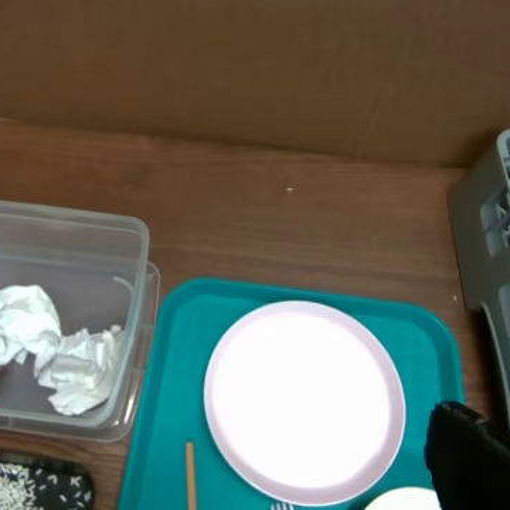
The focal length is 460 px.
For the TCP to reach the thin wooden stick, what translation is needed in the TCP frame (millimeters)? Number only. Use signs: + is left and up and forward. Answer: [+18, -272, +232]
